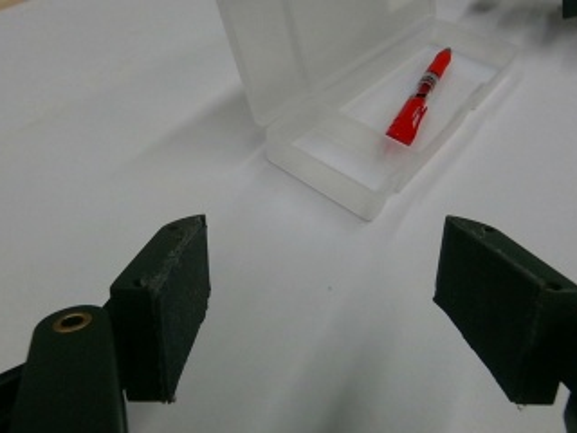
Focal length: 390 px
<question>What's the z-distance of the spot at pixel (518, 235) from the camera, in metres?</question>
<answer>~0.196 metres</answer>
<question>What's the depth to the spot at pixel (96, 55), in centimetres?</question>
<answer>~29.2 centimetres</answer>
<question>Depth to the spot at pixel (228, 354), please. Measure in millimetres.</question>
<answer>~150 millimetres</answer>
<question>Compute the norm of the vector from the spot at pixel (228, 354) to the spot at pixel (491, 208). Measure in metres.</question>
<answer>~0.155 metres</answer>
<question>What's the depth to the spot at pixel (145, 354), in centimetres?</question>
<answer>~7.0 centimetres</answer>
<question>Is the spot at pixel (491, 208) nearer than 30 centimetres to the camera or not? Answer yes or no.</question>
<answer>yes</answer>
